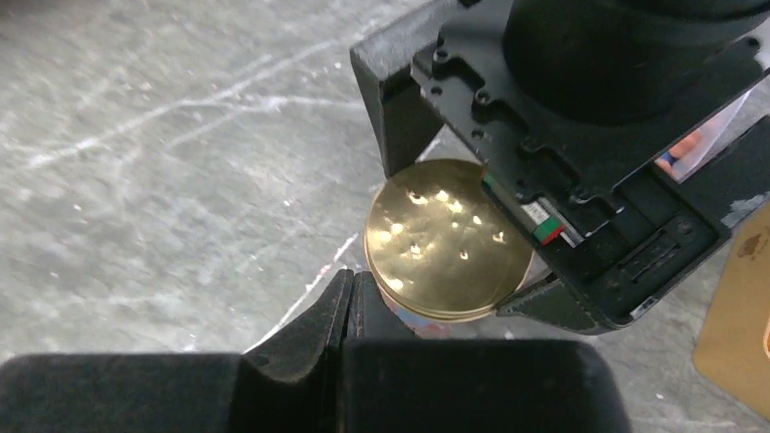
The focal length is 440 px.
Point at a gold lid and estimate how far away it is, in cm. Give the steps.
Location: (448, 253)
Endpoints: (398, 174), (485, 314)
Size in pixels = √((485 - 398)² + (314 - 174)²) = 165 px
Actual size ≈ 8.2 cm
Depth = focal length · actual size / size in pixels = 440 · 8.2 / 165 = 21.9 cm
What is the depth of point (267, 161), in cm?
30.4
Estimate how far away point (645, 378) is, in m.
0.270
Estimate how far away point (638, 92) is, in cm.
11.3
